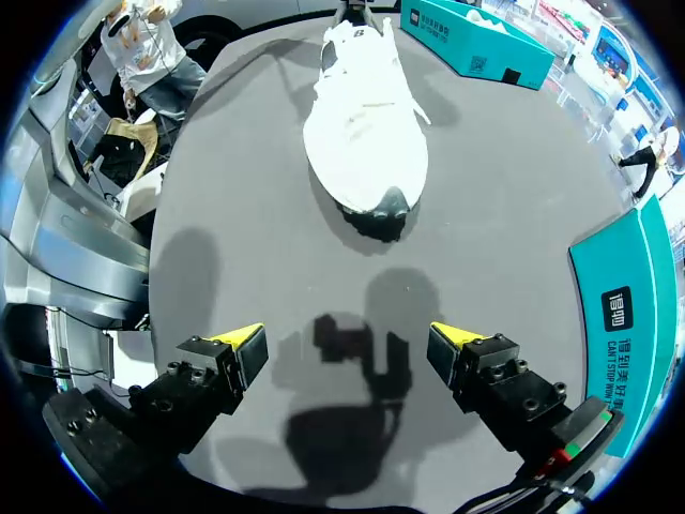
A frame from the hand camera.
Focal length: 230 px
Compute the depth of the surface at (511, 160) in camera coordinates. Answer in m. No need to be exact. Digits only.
0.26
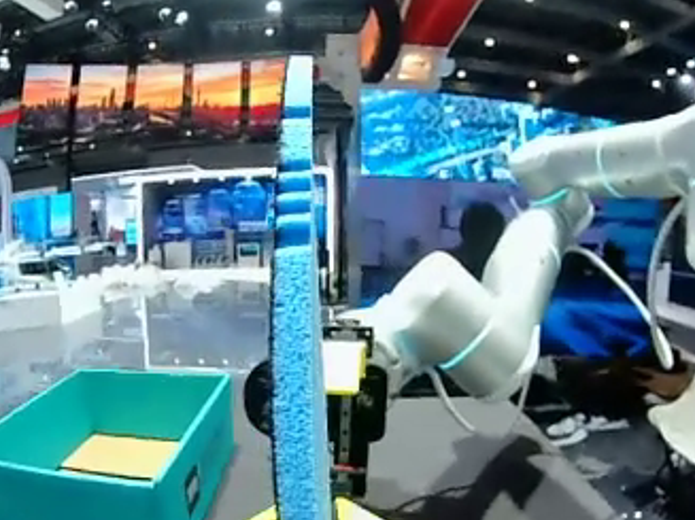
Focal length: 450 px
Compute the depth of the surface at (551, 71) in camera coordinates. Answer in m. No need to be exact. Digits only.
6.25
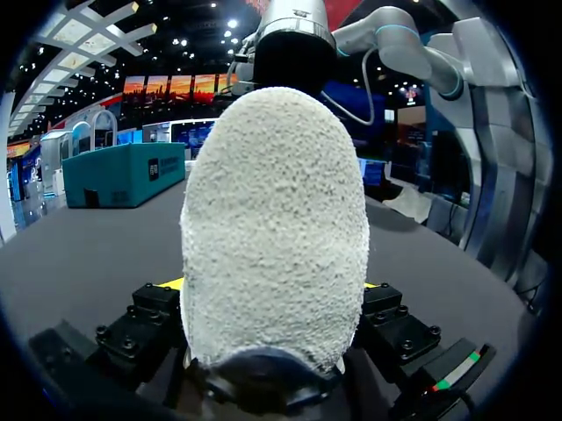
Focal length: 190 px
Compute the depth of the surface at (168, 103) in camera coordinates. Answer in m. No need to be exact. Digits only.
4.08
